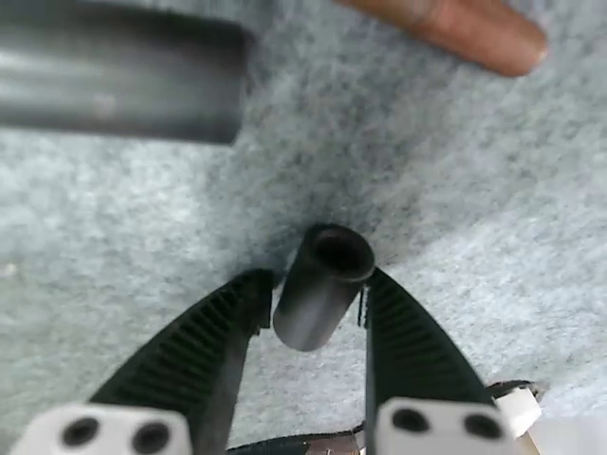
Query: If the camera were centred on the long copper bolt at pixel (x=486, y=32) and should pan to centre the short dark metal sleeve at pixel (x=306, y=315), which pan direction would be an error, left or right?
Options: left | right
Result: right
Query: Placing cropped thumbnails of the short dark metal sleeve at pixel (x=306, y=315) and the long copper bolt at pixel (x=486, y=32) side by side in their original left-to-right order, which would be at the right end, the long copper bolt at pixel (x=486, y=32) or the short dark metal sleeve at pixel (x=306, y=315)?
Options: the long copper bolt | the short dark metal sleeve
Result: the long copper bolt
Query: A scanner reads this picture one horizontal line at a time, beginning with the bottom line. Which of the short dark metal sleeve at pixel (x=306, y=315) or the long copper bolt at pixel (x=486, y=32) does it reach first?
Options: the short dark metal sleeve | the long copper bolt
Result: the short dark metal sleeve
